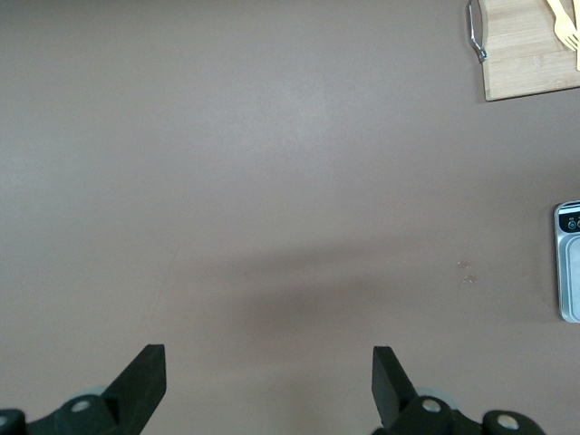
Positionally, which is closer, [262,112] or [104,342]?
[262,112]

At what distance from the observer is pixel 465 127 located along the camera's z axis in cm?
55.8

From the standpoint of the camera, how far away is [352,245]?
1.933 feet

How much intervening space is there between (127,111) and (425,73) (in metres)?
0.482

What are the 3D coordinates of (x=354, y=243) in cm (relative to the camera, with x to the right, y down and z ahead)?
(10.4, 3.7, 58.9)

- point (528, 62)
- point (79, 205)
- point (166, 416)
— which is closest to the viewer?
point (528, 62)

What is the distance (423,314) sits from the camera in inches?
23.69

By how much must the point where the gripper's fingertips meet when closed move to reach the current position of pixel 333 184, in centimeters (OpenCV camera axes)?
(7.8, -12.3, 41.2)

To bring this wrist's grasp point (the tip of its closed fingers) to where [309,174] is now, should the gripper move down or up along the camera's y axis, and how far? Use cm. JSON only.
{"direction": "up", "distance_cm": 13.9}

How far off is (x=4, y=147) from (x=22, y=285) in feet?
0.789

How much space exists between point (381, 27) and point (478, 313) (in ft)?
1.627

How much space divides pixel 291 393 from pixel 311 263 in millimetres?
244

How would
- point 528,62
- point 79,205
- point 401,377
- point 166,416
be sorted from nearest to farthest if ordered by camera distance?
point 401,377 → point 528,62 → point 79,205 → point 166,416

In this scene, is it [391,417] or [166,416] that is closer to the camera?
[391,417]

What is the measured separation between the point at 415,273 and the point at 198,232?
1.222ft

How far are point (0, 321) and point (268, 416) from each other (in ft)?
1.681

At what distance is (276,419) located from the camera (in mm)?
636

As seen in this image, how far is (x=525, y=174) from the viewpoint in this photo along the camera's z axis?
56.5cm

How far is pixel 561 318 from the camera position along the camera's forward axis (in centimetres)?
59.5

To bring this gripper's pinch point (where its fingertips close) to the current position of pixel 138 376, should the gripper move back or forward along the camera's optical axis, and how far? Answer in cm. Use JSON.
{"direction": "back", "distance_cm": 4.0}

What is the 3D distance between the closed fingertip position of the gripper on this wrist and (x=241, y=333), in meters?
0.478

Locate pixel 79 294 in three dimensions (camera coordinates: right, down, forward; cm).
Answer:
(-37.7, 12.8, 61.5)

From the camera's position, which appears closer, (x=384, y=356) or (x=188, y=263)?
(x=384, y=356)

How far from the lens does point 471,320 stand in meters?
0.601

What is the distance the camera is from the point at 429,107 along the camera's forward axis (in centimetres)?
55.6

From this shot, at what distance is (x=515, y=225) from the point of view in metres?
0.577

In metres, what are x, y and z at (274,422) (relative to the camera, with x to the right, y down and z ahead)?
(-0.034, 0.368, 0.637)
